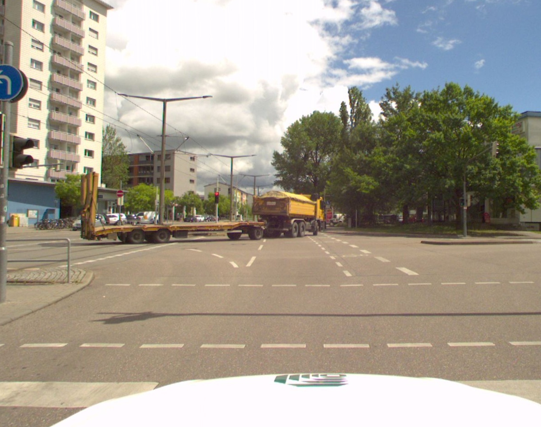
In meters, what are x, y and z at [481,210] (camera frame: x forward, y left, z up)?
(48.48, -24.14, 0.27)

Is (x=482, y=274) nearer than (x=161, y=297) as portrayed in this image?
No

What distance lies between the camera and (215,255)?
16208 mm

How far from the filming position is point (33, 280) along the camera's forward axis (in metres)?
9.79

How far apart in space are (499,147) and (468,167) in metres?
3.39

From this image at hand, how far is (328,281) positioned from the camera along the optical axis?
9.46 meters

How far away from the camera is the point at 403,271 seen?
34.9 feet

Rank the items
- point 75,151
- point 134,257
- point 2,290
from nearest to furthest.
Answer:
point 2,290, point 134,257, point 75,151

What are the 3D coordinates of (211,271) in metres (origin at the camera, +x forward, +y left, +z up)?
(11.38, 1.42, -1.45)

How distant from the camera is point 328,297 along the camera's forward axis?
7.77 meters

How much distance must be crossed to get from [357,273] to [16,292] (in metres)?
7.05

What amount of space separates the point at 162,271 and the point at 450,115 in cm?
2898

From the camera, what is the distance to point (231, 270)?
11557 mm

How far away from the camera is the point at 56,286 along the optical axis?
9.13 meters

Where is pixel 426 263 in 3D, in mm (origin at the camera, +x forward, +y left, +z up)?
(12175, -4440, -1402)

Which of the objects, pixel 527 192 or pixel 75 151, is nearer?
pixel 527 192

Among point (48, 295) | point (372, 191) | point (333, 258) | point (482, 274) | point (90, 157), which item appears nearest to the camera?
point (48, 295)

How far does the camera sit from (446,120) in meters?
33.7

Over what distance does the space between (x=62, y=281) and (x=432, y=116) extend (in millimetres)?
31085

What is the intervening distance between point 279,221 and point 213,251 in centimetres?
1164

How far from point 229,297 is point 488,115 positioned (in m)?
32.3

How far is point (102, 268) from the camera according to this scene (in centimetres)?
1218
